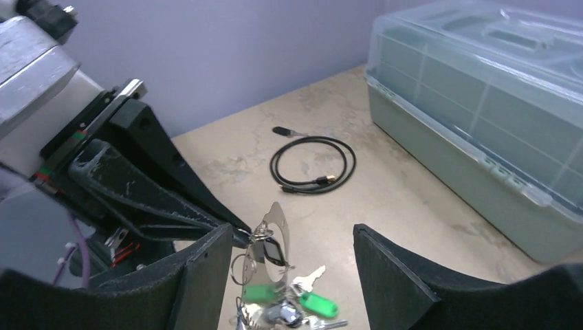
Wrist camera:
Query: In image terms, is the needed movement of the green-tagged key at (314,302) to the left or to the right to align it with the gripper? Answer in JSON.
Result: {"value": "left"}
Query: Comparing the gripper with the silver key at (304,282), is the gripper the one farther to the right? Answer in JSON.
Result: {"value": false}
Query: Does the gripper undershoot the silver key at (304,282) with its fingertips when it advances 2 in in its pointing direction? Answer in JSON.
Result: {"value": true}
